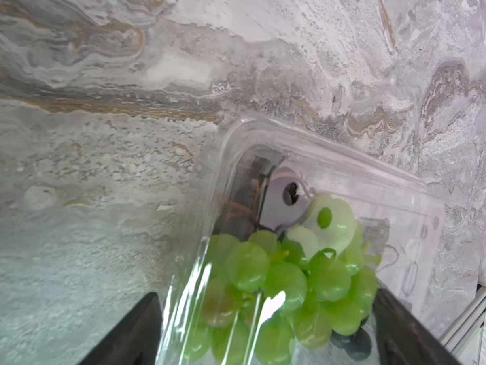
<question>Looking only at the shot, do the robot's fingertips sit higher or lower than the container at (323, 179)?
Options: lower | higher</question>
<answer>lower</answer>
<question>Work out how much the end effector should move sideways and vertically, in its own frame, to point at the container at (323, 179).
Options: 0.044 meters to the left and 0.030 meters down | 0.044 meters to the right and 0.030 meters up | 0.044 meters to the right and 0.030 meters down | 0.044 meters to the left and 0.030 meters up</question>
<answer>0.044 meters to the right and 0.030 meters down</answer>
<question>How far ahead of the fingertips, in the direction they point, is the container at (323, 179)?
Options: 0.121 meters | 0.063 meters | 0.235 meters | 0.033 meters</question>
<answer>0.121 meters</answer>
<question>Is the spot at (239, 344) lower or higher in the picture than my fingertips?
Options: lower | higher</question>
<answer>lower</answer>
